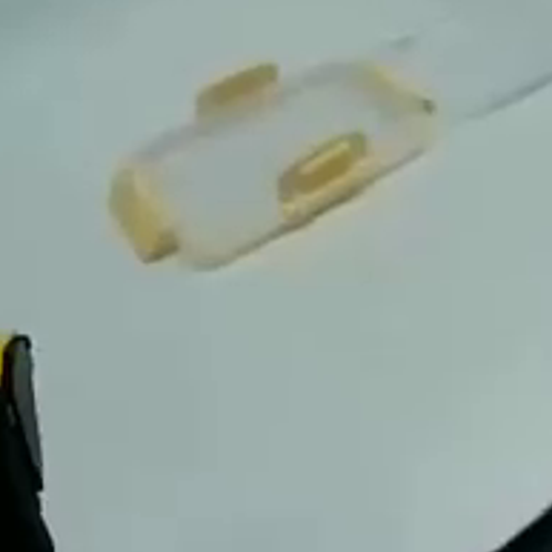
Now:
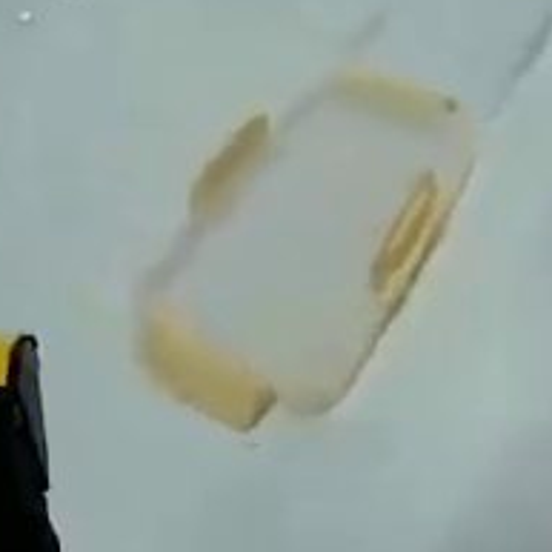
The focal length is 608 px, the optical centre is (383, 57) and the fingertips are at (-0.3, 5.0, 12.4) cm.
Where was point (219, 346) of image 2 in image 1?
[158, 206]
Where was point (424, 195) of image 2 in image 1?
[346, 146]
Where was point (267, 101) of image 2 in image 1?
[284, 60]
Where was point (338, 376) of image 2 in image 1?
[229, 249]
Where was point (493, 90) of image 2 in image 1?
[470, 109]
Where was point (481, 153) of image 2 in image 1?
[434, 146]
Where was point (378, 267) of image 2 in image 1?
[285, 181]
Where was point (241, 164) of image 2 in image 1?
[244, 96]
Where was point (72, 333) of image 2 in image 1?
[70, 172]
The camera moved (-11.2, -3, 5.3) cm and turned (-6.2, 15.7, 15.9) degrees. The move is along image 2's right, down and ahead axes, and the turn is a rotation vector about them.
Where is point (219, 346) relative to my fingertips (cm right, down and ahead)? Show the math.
In image 1: (158, 206)
Lens distortion: significant, but it mostly cancels in the depth
Corrected for the turn = (158, 206) rotated by (6.2, -15.7, -15.9) degrees = (4, 241)
Disparity in x = 4 − 219 = -215 px
Pixels from centre = 4 − 383 = -379 px
Depth = (focal length × move right − pixels from centre × move ahead) ÷ disparity = (608 × (-11.2) − (-379) × 5.3) ÷ (-215) = (-6809.6 − (-2008.7)) ÷ (-215) = -4800.9 ÷ (-215) = 22.3 cm
Right of the camera ≈ -6.7 cm
Down from the camera ≈ 11.9 cm
Offset = (right, down, depth) − fingertips = (-6.7, 11.9, 22.3) − (-0.3, 5.0, 12.4) = (-6.4, 6.9, 9.9) cm
Would the fingertips close on that exact spot? no
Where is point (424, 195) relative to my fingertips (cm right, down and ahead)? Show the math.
In image 1: (346, 146)
Lens distortion: small
Corrected for the turn = (346, 146) rotated by (6.2, -15.7, -15.9) degrees = (193, 114)
Disparity in x = 193 − 424 = -231 px
Pixels from centre = 193 − 383 = -190 px
Depth = (focal length × move right − pixels from centre × move ahead) ÷ disparity = (608 × (-11.2) − (-190) × 5.3) ÷ (-231) = (-6809.6 − (-1007)) ÷ (-231) = -5802.6 ÷ (-231) = 25.1 cm
Right of the camera = (x − centre x) × depth ÷ focal length = (424 − 383) × 25.1 ÷ 608 = 1.7 cm
Down from the camera = (y − centre y) × depth ÷ focal length = (195 − 57) × 25.1 ÷ 608 = 5.7 cm
Offset = (right, down, depth) − fingertips = (1.7, 5.7, 25.1) − (-0.3, 5.0, 12.4) = (2.0, 0.7, 12.7) cm
Would the fingertips close on that exact spot? no
